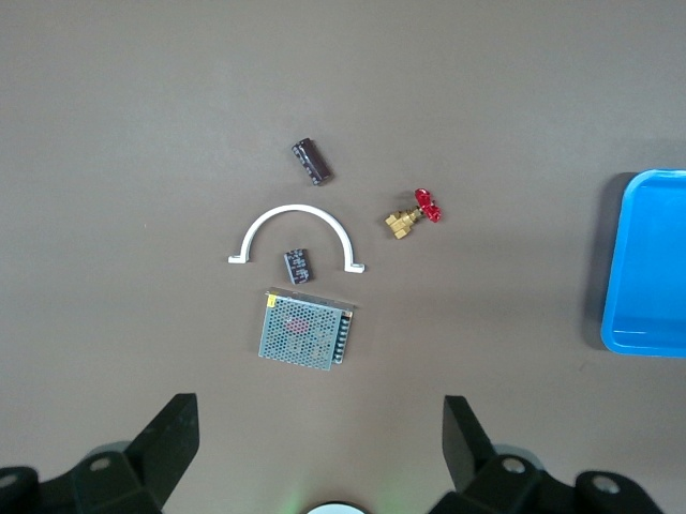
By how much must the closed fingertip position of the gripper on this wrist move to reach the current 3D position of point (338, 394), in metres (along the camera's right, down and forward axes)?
(-0.003, 0.151, 0.500)

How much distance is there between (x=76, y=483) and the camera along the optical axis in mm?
98

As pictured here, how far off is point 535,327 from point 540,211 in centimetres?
17.5

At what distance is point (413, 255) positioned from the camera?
617 mm

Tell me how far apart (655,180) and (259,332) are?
60.4 cm

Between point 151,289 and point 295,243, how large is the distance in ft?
0.79

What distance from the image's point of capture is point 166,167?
0.61 m

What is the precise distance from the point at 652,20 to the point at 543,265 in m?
0.35

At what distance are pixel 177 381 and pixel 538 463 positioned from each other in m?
0.60

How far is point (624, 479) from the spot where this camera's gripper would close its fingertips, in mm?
102

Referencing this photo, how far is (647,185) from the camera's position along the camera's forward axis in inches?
22.48

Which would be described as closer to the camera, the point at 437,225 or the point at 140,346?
the point at 437,225

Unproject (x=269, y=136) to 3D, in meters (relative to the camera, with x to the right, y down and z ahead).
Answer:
(-0.110, -0.180, 0.596)

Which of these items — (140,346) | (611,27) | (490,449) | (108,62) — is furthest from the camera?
(140,346)

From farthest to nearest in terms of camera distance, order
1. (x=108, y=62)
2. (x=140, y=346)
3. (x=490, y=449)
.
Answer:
(x=140, y=346), (x=108, y=62), (x=490, y=449)

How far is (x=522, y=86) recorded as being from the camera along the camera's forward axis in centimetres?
56.6

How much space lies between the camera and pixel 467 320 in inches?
24.83

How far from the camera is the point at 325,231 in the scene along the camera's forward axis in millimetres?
618

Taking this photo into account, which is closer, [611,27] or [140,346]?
[611,27]

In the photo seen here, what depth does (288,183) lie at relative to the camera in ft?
1.99

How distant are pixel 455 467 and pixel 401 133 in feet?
1.70

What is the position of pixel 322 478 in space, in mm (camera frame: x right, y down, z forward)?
(-41, 363, 693)

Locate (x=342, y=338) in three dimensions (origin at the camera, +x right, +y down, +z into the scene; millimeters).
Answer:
(-6, 115, 620)

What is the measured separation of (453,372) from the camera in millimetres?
647

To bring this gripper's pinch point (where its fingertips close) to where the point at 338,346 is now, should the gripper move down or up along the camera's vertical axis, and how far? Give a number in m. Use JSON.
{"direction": "down", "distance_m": 0.065}

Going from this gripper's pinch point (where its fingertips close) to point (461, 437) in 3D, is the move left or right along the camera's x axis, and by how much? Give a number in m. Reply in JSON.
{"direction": "right", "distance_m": 0.045}

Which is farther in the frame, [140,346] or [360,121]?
[140,346]
